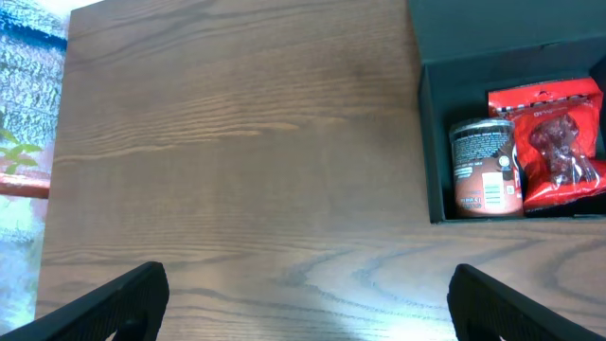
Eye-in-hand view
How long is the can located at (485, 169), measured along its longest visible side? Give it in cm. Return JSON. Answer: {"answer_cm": 10.2}
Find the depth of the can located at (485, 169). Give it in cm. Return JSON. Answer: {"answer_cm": 31.8}
